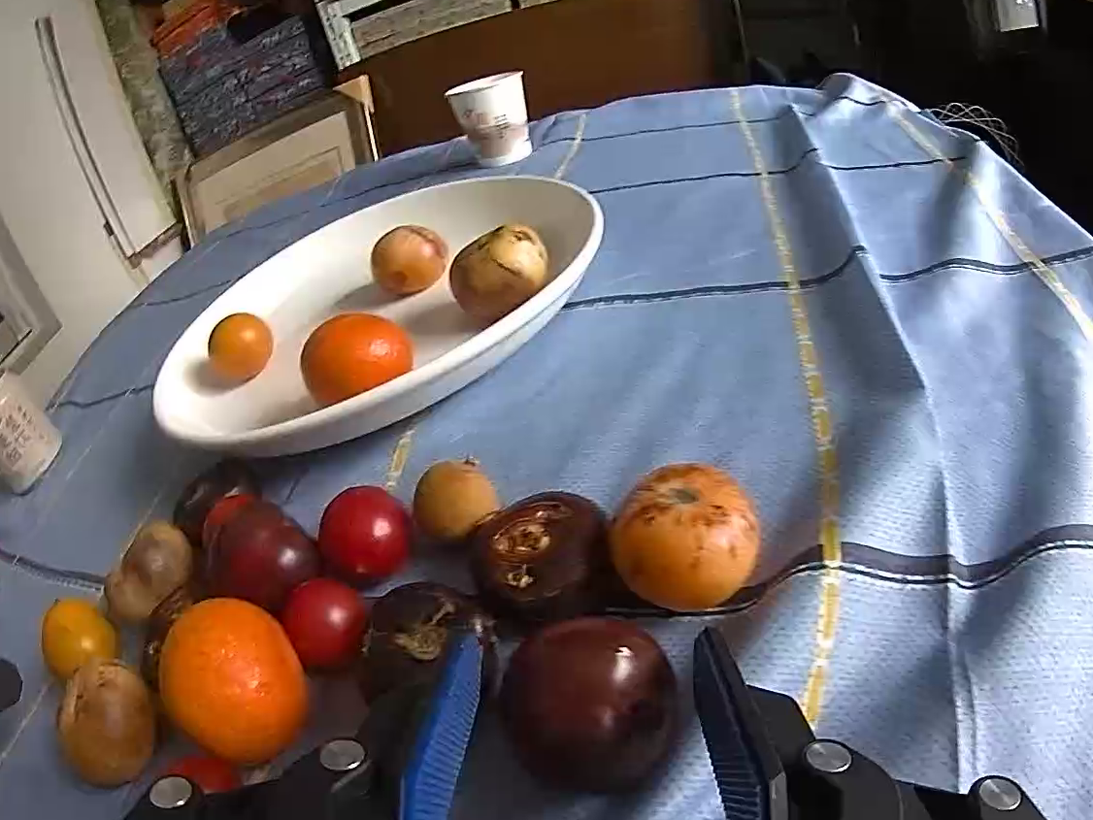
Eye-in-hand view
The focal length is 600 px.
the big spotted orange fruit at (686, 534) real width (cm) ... 3.9
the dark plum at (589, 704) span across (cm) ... 3.8
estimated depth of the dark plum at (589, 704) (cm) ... 11.4
